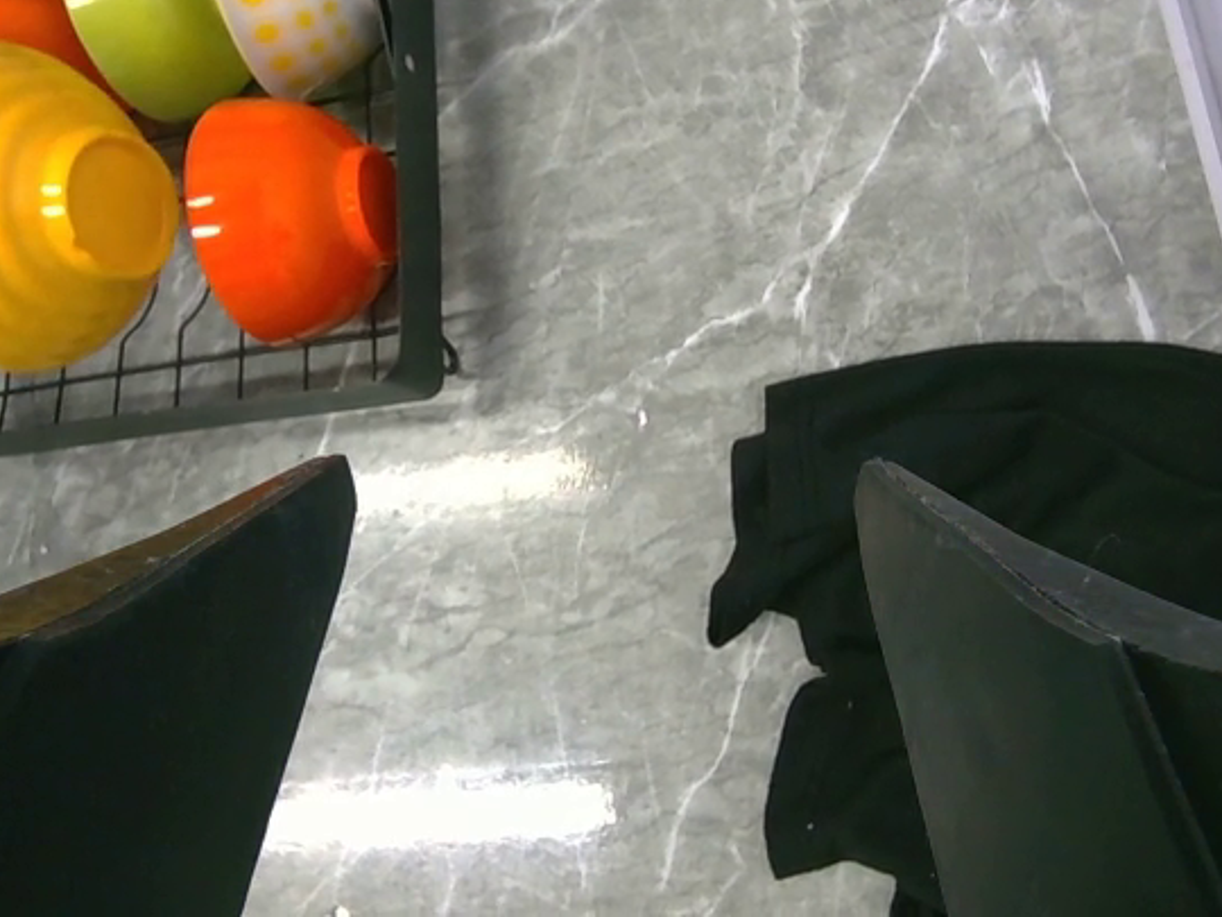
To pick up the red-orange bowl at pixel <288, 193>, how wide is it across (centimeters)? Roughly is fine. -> 8 centimeters
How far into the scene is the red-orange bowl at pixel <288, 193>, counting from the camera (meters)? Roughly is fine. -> 0.36 meters
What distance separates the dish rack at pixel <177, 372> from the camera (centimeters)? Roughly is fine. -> 47 centimeters
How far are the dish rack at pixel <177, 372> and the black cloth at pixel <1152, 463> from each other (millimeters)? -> 461 millimeters
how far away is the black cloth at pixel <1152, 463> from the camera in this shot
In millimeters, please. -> 343 millimeters
